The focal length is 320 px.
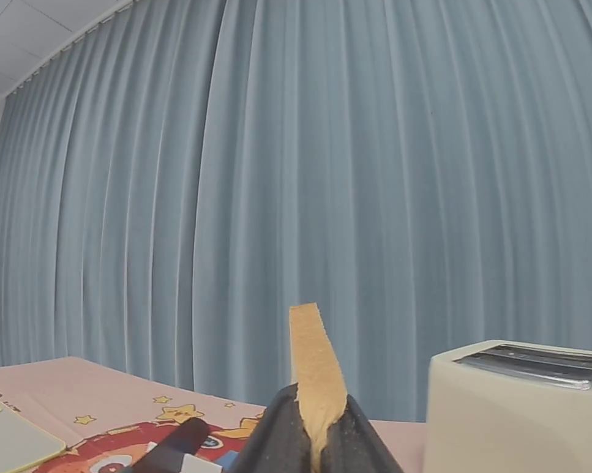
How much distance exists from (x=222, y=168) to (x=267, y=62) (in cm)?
49.7

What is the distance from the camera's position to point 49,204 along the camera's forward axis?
1.846m

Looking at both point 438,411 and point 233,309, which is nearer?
point 438,411

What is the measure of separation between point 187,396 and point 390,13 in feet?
4.609

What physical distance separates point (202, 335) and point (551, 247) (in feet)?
4.090

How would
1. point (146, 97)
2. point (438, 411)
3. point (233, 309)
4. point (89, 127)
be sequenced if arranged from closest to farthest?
point (438, 411), point (233, 309), point (146, 97), point (89, 127)

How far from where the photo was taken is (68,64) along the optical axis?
6.791ft

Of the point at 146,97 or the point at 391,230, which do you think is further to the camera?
the point at 146,97

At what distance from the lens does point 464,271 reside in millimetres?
886

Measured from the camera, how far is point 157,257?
4.406 feet

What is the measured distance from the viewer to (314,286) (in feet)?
3.490

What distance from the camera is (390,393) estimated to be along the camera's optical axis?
926mm

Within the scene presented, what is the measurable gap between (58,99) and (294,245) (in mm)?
2334

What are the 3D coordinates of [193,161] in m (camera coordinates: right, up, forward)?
(-0.441, 0.319, 1.311)

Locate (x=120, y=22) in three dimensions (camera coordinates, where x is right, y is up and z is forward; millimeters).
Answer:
(-1262, 1497, 1823)

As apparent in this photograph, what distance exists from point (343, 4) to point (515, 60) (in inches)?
28.38

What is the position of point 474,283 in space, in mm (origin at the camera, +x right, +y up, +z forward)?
(529, -144, 861)

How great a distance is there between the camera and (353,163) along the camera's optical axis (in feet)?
3.427

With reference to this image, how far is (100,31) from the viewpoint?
193.8 cm

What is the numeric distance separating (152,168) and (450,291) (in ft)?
4.511

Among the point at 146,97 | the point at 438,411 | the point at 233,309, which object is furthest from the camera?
the point at 146,97

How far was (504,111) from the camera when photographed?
0.875 meters

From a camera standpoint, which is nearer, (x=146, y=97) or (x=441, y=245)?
(x=441, y=245)
